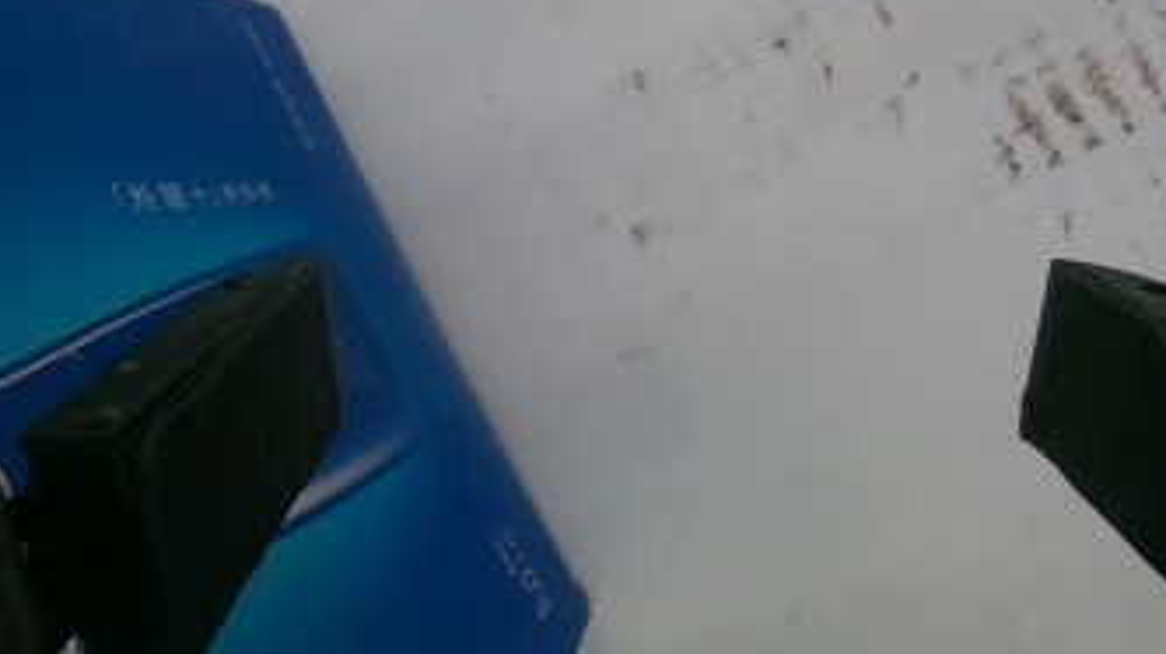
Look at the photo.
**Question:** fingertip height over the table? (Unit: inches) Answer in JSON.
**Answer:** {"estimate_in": 5.6}

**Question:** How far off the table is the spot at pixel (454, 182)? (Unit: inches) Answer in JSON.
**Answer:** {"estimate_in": 0.0}

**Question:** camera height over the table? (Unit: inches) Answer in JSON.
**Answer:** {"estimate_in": 10.0}

